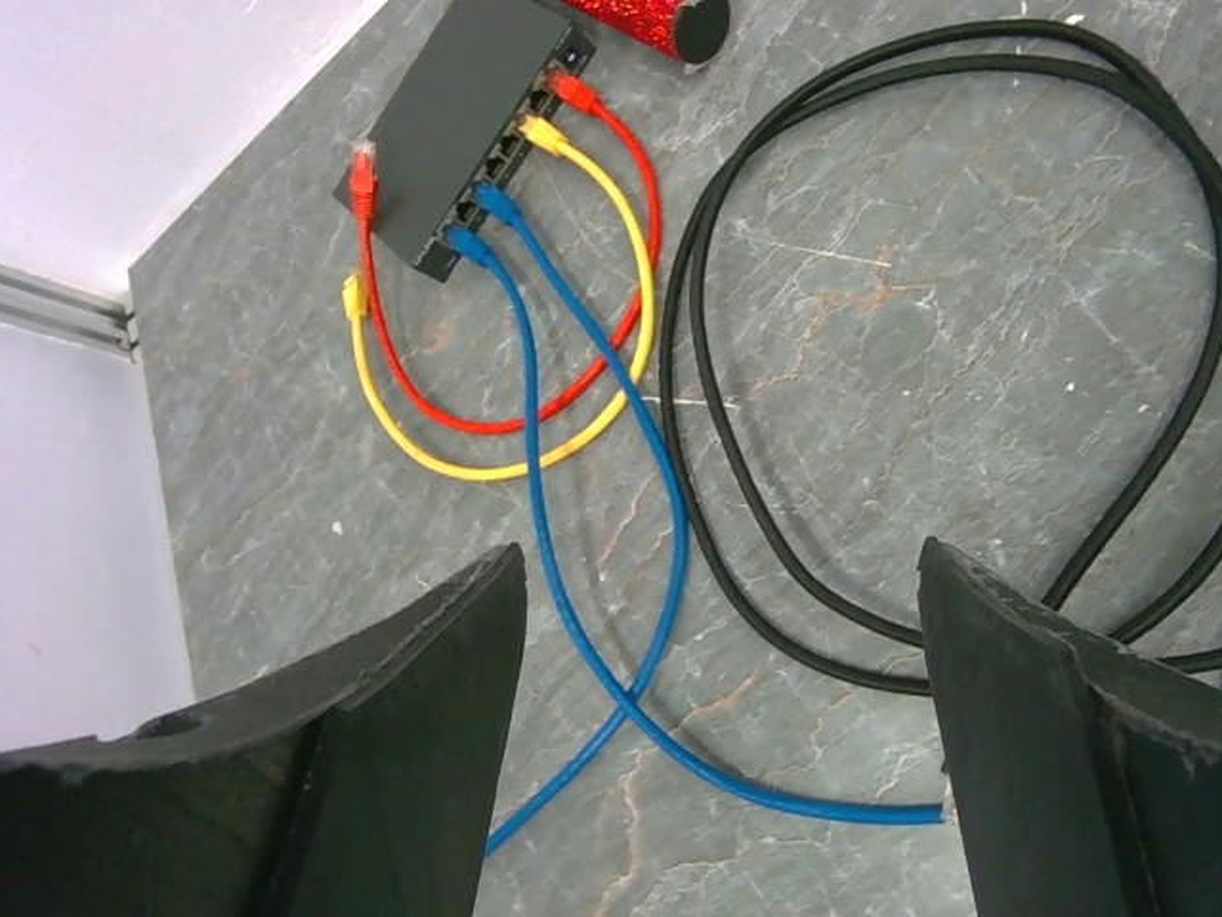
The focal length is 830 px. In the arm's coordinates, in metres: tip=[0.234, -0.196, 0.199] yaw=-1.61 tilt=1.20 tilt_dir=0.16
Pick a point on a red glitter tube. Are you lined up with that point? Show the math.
Red glitter tube: at (692, 39)
Where the gripper would land if lowered vertically: (956, 629)
Offset right in the picture ≈ -0.099 m
Offset up in the picture ≈ 0.284 m
Picture right, in the arm's axes = (cos(yaw), sin(yaw)) = (cos(-1.61), sin(-1.61)) = (-0.039, -0.999)
Picture up, in the arm's axes = (-sin(yaw), cos(yaw)) = (0.999, -0.039)
Move = offset right × picture right + offset up × picture up = -0.099 × (-0.039, -0.999) + 0.284 × (0.999, -0.039) = (0.288, 0.088) m
Target = tip + move = (0.234, -0.196) + (0.288, 0.088) = (0.522, -0.108) m
Length of the move = √(0.288² + 0.088²) = 0.301 m
Lined up (within 0.02 m)? 0.301 ≥ 0.02, so no
